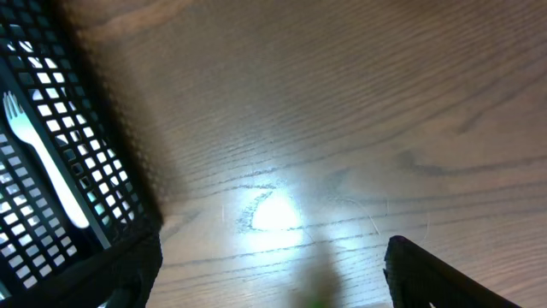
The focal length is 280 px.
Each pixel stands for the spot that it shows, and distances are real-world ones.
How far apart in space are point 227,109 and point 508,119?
0.244m

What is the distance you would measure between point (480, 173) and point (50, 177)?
16.79 inches

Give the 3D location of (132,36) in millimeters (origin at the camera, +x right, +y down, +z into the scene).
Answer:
(-125, -105, 250)

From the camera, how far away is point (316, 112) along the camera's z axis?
250 mm

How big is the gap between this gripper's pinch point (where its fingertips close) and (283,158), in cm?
17.6

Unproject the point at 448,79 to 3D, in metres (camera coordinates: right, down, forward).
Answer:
(0.148, -0.061, 0.229)

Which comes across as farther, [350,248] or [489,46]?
[350,248]

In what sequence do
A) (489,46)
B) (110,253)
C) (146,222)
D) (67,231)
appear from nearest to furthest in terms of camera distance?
1. (110,253)
2. (489,46)
3. (146,222)
4. (67,231)

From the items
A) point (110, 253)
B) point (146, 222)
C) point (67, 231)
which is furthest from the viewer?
point (67, 231)

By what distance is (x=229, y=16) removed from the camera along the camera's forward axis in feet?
0.771

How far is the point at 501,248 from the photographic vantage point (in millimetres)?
268

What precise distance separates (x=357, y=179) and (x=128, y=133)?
23.2 cm

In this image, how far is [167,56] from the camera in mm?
252

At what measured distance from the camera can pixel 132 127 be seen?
277mm

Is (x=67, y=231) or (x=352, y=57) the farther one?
(x=67, y=231)

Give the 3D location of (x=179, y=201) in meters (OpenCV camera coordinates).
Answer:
(-0.098, 0.052, 0.297)

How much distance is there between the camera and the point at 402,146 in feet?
0.820

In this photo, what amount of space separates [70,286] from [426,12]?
268 millimetres

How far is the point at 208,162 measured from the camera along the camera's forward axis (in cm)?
27.9

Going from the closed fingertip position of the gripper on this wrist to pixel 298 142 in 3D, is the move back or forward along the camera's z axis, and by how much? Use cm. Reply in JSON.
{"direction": "forward", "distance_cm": 16.6}

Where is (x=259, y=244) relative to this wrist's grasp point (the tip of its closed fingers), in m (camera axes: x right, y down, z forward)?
(-0.012, 0.064, 0.206)

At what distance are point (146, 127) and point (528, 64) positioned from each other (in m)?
0.336

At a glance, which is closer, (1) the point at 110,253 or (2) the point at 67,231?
(1) the point at 110,253

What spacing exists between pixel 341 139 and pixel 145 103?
0.190 m

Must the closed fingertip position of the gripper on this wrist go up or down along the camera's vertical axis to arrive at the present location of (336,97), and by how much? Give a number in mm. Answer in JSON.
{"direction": "up", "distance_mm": 83}

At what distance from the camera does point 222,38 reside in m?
0.241

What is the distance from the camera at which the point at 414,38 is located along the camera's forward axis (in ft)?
0.731
